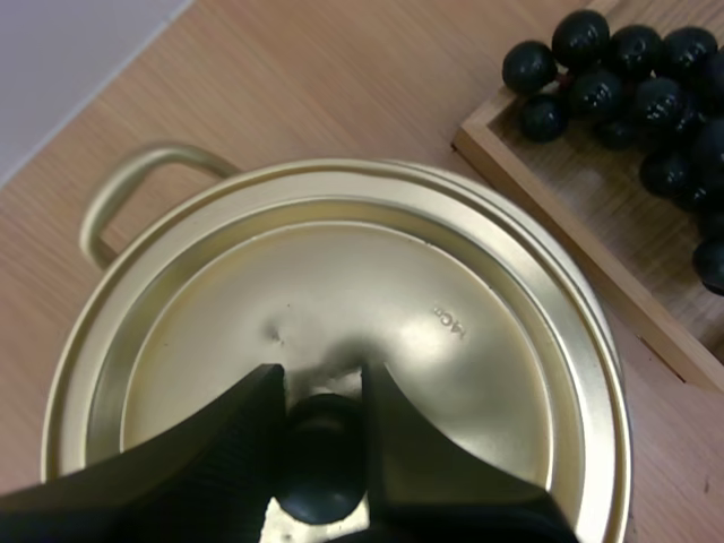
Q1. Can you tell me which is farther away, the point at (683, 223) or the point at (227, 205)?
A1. the point at (683, 223)

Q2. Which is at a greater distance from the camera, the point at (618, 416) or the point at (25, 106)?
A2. the point at (25, 106)

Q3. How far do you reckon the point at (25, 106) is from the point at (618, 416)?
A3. 281 mm

